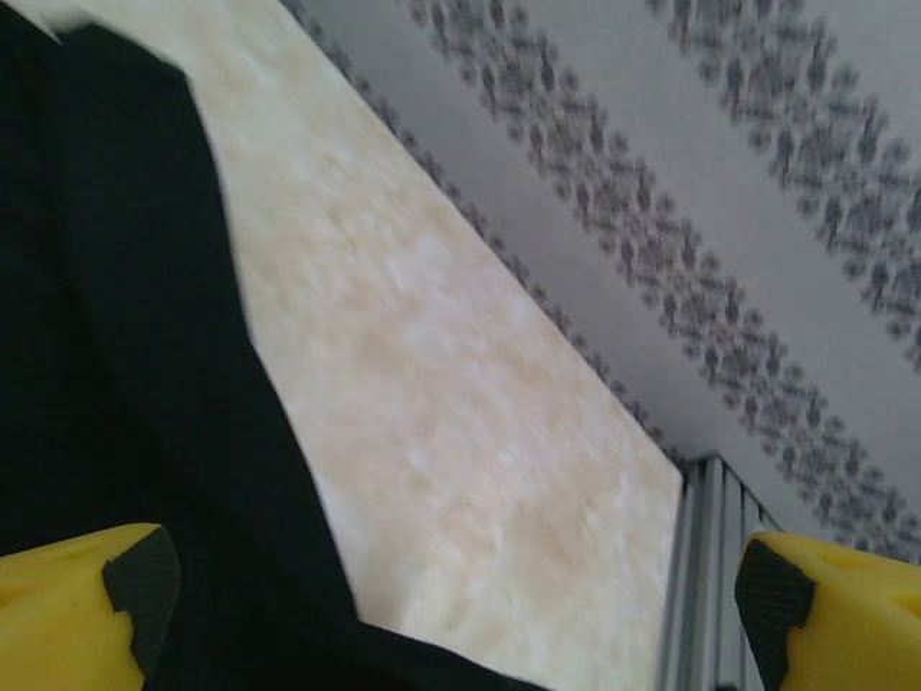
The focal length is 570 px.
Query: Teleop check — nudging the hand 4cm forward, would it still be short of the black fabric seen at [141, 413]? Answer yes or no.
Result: Yes
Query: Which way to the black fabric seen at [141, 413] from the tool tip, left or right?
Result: From what I can see, left.
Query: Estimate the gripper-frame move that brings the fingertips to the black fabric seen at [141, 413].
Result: It's 11.0cm to the left, 3.5cm down and 9.8cm forward.
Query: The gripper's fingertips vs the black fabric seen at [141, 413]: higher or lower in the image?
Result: In the image, the gripper's fingertips appear lower than the black fabric seen at [141, 413].
